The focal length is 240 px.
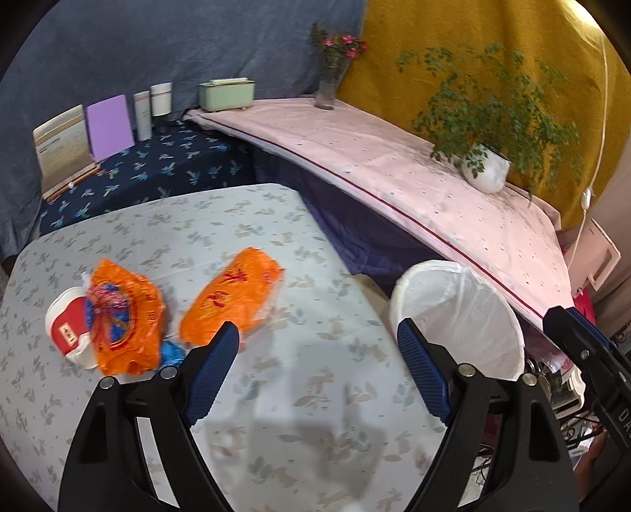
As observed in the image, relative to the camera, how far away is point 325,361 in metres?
0.24

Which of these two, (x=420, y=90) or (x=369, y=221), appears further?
(x=420, y=90)

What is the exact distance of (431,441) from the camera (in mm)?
178

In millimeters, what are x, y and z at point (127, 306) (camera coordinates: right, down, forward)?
(-188, 50, 184)

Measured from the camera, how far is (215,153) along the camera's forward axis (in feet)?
2.09

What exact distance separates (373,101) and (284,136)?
706mm

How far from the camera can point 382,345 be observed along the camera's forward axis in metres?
0.26

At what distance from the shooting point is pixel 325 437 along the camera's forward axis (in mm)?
181

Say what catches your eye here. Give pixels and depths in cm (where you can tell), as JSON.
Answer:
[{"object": "red-and-white paper cup", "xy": [67, 327]}, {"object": "small blue scrap", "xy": [172, 351], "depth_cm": 19.5}, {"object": "dark blue cloth", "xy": [158, 158], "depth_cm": 56.4}, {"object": "flower vase", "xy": [327, 91], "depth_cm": 91.4}, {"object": "potted plant", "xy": [489, 169], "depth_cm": 55.2}, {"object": "green box", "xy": [227, 93], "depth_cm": 66.9}]

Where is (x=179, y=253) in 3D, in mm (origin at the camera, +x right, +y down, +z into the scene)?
(-191, -3, 302)

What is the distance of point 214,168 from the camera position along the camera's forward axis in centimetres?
67.0

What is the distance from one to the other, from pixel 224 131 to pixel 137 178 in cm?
30.1

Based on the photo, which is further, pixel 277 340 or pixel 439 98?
pixel 439 98

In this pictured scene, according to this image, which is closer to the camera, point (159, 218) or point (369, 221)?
point (159, 218)

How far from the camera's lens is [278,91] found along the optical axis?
37.98 inches

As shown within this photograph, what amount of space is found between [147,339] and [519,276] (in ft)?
1.93

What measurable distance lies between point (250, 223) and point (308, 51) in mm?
1032

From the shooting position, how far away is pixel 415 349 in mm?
91
